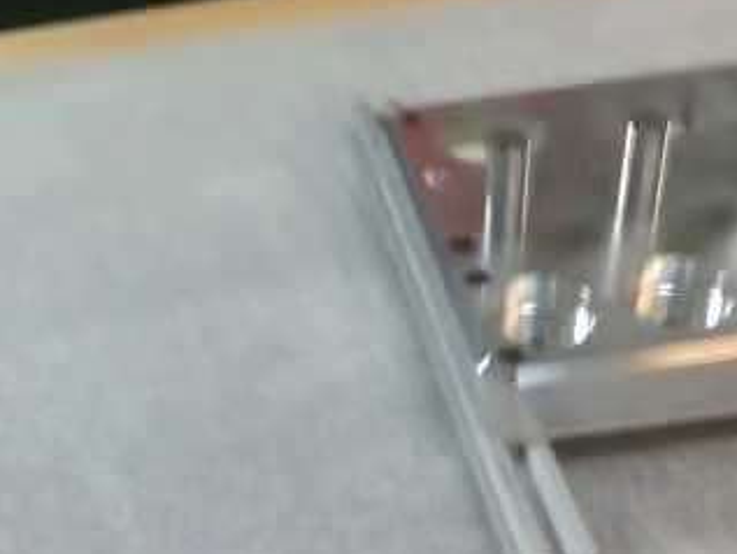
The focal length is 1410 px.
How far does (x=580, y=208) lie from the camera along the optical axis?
585 mm

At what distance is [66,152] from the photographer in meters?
0.73

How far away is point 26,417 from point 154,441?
0.06 m

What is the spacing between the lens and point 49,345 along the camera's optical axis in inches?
23.88

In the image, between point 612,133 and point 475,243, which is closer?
point 475,243

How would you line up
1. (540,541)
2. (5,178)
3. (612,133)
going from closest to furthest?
(540,541)
(612,133)
(5,178)

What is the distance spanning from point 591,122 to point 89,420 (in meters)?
0.26

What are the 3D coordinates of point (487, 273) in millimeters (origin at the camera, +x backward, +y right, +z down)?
(-554, 46, -1)

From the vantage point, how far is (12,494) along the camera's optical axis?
539 millimetres

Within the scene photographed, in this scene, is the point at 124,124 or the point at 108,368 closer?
the point at 108,368

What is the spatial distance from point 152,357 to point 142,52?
0.27m

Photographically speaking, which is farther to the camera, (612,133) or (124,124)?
(124,124)

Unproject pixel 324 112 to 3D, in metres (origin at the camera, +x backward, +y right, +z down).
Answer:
(-0.750, -0.023, -0.087)

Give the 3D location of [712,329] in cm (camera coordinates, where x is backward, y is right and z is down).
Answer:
(-53.0, 12.5, 1.9)

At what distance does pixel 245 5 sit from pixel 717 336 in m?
0.42

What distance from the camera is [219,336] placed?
2.005 feet

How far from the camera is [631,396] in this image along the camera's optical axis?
1.728ft

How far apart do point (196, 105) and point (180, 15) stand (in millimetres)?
109

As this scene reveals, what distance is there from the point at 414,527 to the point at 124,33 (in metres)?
0.41

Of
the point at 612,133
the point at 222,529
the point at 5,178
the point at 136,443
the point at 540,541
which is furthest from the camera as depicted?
the point at 5,178

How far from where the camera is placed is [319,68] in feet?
2.59

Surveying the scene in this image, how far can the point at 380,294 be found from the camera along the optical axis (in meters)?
0.63

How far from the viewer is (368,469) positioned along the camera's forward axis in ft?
1.80
